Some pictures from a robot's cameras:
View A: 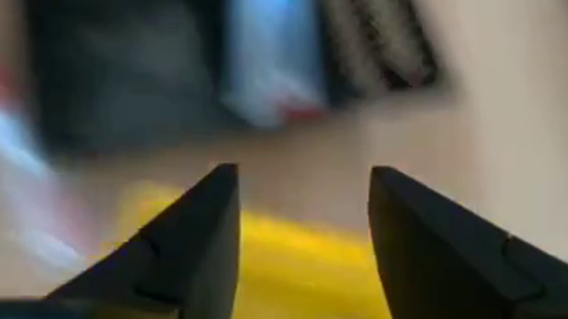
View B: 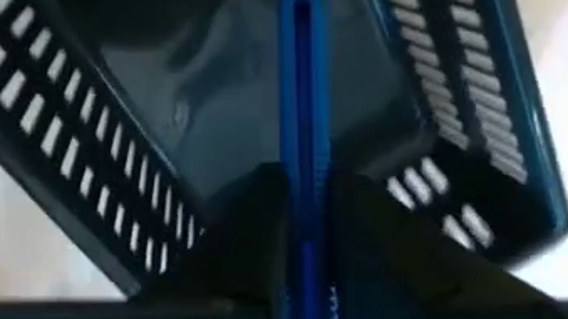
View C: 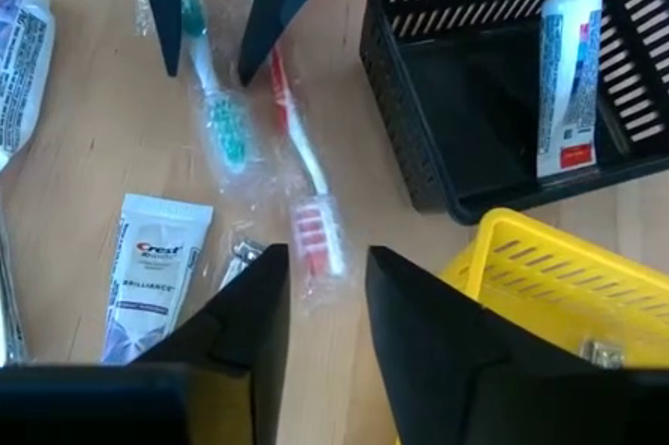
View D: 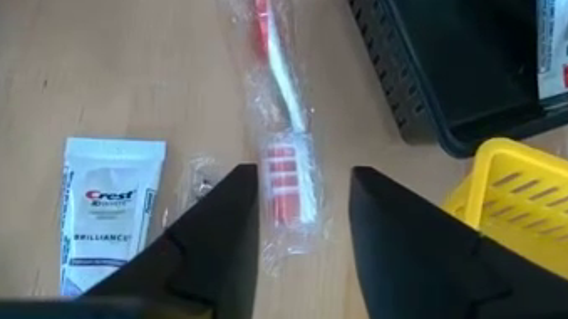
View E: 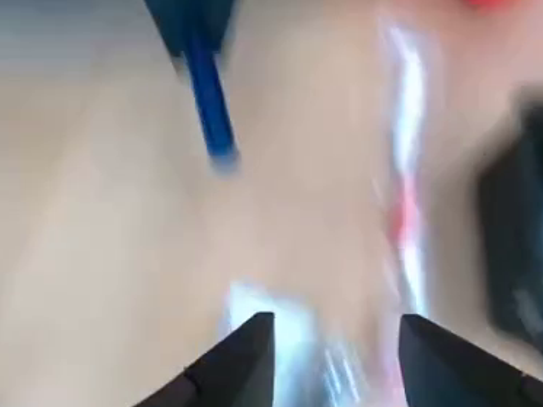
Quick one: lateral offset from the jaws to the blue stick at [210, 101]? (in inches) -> Left: 1.6 inches
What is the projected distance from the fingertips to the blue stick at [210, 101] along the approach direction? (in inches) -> 2.8 inches
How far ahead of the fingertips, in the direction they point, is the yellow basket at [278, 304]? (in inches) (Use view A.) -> 2.7 inches
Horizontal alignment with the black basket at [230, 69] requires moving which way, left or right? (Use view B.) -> Left
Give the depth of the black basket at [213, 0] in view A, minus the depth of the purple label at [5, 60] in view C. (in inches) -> 2.6 inches
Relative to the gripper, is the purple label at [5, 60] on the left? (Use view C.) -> Yes
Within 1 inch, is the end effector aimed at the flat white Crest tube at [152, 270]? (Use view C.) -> No
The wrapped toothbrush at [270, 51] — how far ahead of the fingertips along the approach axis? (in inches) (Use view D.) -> 4.8 inches
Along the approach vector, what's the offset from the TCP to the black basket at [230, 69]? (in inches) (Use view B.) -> 2.6 inches
